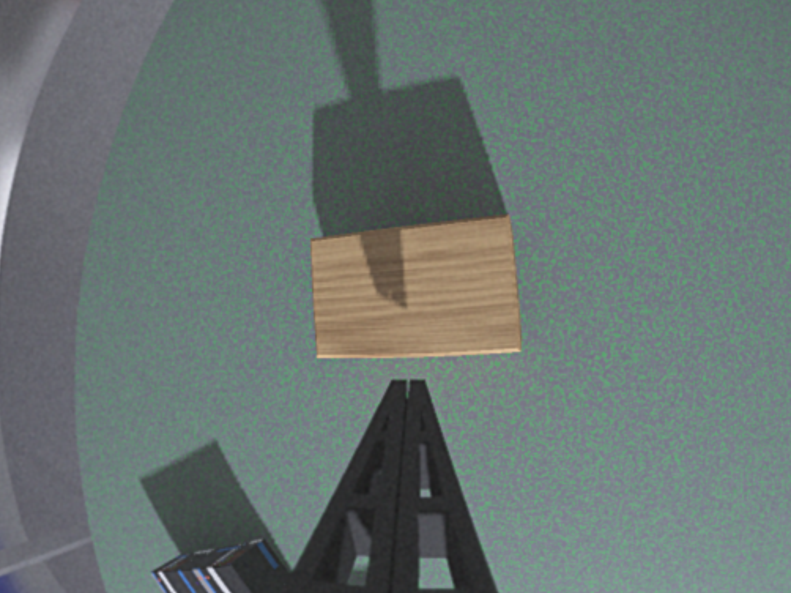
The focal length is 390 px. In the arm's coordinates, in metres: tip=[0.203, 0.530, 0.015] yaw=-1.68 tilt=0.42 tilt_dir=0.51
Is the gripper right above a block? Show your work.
Block: pixel (418, 290)
Where the gripper would land: (448, 366)
Error right in the image ≈ -0.002 m
Error up in the image ≈ 0.032 m
Image right, in the arm's axes = (cos(yaw), sin(yaw)) = (cos(-1.68), sin(-1.68)) = (-0.109, -0.994)
Image up, in the arm's axes = (-sin(yaw), cos(yaw)) = (0.994, -0.109)
Move = error right · image right + error up · image up = -0.002 · (-0.109, -0.994) + 0.032 · (0.994, -0.109) = (0.032, -0.002) m
Goal = tip + move = (0.203, 0.530) + (0.032, -0.002) = (0.235, 0.528) m
Length of the move = √(0.032² + (-0.002)²) = 0.032 m
Lined up (within 0.02 m)? 0.032 ≥ 0.02, so no
